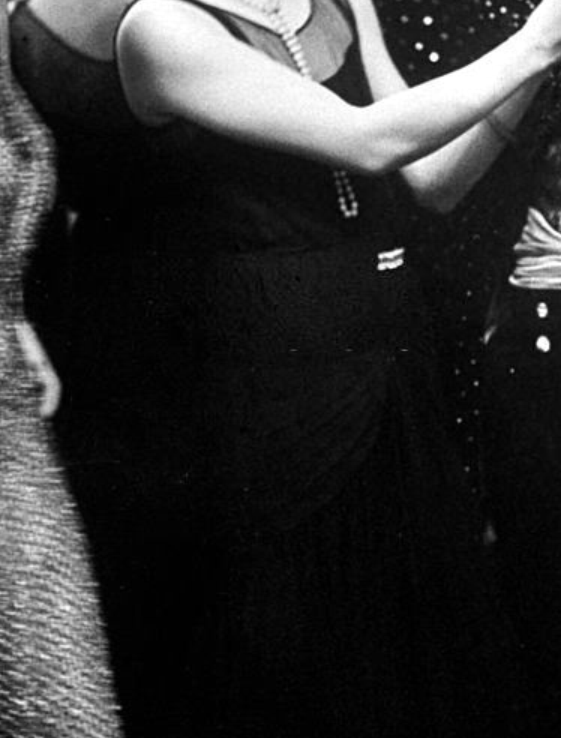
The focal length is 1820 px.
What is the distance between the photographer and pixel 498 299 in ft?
8.00

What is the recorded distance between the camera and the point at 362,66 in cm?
234

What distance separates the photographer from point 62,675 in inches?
89.0

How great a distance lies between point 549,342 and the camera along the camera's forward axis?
2.45 m

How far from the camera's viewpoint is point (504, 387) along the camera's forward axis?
2.45m

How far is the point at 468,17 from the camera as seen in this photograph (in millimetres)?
2377

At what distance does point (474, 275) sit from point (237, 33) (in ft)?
1.50

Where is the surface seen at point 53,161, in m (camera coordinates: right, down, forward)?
(-0.28, -0.26, 2.24)

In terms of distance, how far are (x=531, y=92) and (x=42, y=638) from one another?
0.94 metres

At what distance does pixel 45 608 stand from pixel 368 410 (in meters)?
0.48

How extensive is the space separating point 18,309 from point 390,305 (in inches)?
19.0

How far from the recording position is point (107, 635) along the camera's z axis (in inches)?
91.0

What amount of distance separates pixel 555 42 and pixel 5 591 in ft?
3.23

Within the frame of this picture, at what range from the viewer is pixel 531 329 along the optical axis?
2448 millimetres

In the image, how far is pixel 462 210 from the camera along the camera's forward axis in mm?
2400

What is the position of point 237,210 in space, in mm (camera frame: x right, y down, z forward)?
(-54, -198, 2278)

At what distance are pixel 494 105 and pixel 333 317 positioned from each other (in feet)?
1.13

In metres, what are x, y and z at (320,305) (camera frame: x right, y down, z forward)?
(0.05, -0.08, 2.32)
